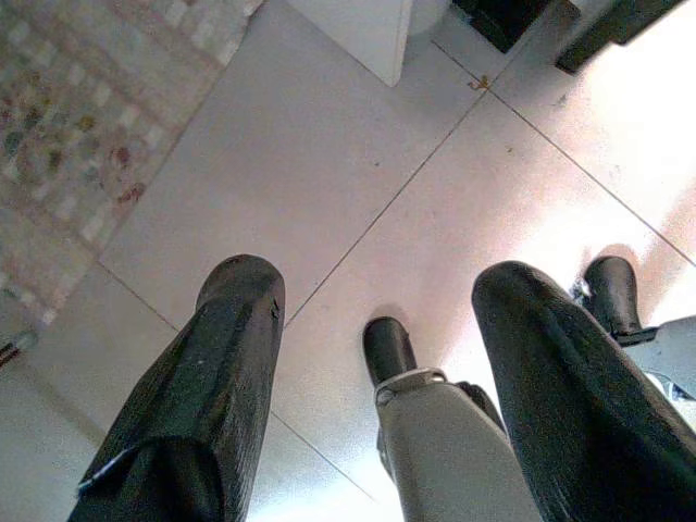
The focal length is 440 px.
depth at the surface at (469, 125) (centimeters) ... 63
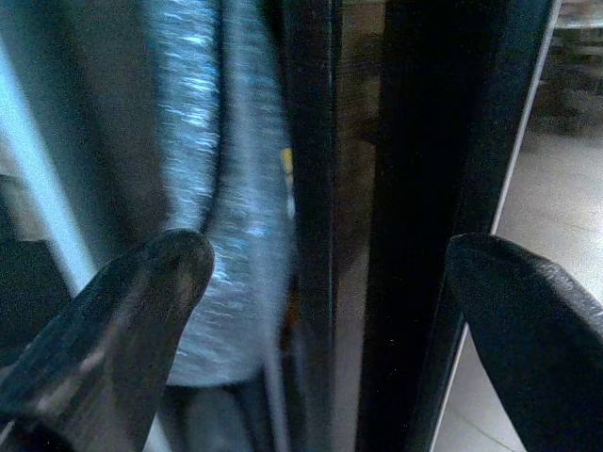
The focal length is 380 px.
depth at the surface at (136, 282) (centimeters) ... 7
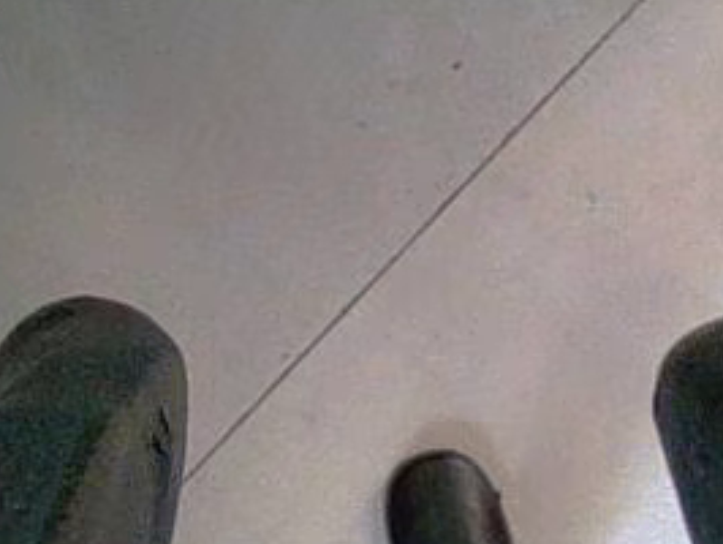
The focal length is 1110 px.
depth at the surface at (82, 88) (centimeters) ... 67
